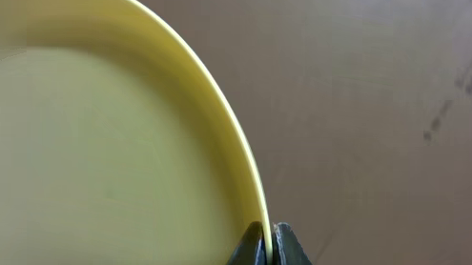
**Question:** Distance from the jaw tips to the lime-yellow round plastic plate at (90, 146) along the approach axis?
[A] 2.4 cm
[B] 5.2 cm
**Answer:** [B] 5.2 cm

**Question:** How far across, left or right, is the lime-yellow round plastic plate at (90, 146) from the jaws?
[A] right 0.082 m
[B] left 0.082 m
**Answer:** [B] left 0.082 m

